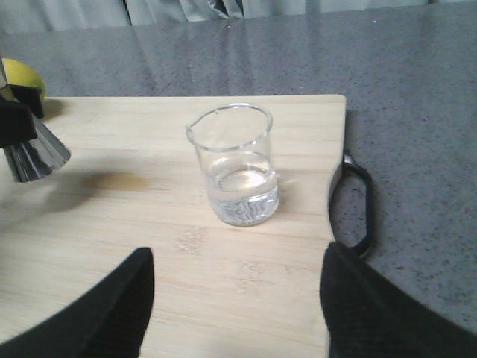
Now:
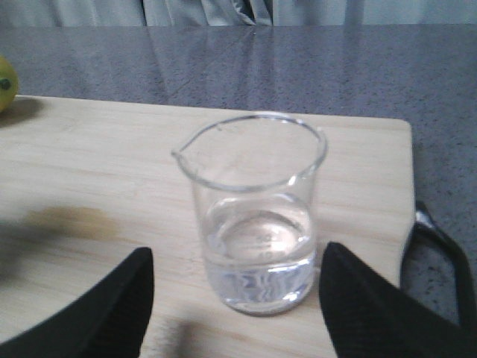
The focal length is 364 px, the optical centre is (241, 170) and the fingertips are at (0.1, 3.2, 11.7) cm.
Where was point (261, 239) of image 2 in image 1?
[242, 181]
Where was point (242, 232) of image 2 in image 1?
[231, 177]
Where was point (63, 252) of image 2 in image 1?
[116, 199]
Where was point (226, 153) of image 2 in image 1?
[216, 129]
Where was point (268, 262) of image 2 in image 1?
[248, 195]
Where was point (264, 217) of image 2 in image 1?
[242, 167]
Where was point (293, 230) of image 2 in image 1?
[260, 173]
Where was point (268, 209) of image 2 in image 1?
[244, 162]
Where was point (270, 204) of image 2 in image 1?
[244, 159]
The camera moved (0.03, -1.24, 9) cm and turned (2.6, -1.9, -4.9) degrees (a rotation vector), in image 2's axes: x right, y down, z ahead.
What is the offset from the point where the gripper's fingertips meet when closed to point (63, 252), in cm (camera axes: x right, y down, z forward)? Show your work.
Same point in image 1: (116, 199)
Lens distortion: small
With the camera's turn undone = (116, 199) rotated by (-2.6, 1.9, 4.9) degrees = (126, 205)
Disparity in x = 126 - 63 = 63 px
Pixels from centre = 126 - 241 = -115 px
Depth = (focal length × move right - pixels from centre × move ahead) / disparity = (364 × 0.03 - (-115) × 9) / 63 = (10.92 - (-1035)) / 63 = 1045.92 / 63 = 16.6 cm
Right of the camera = (x - centre x) × depth / focal length = (63 - 241) × 16.6 / 364 = -8.1 cm
Down from the camera = (y - centre y) × depth / focal length = (252 - 170) × 16.6 / 364 = 3.7 cm
From the fingertips = (right, down, depth) - fingertips = (-8.1, 3.7, 16.6) - (0.1, 3.2, 11.7) = (-8.2, 0.5, 4.9) cm
Between the fingers? no
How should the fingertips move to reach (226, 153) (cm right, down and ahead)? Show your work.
Same point in image 1: (216, 129)
Lens distortion: small
With the camera's turn undone = (216, 129) rotated by (-2.6, 1.9, 4.9) degrees = (231, 144)
Disparity in y = 144 - 153 = -9 px, too small to triangulate
Depth by eye ≈ 16.2 cm
Right of the camera = (x - centre x) × depth / focal length = (226 - 241) × 16.2 / 364 = -0.7 cm
Down from the camera = (y - centre y) × depth / focal length = (153 - 170) × 16.2 / 364 = -0.8 cm
From the fingertips = (right, down, depth) - fingertips = (-0.7, -0.8, 16.2) - (0.1, 3.2, 11.7) = (-0.8, -4.0, 4.5) cm
Between the fingers? no
